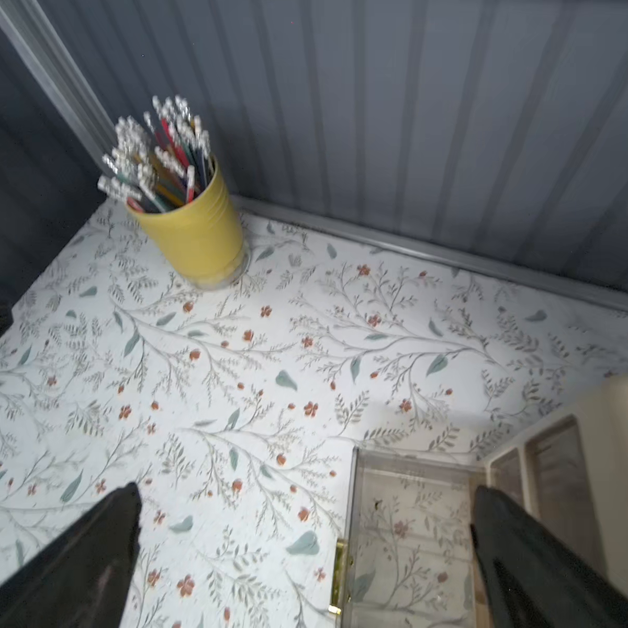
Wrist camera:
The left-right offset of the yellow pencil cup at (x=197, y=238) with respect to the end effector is 5 in to the left.
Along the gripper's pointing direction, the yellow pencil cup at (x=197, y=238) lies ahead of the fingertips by 13 in.
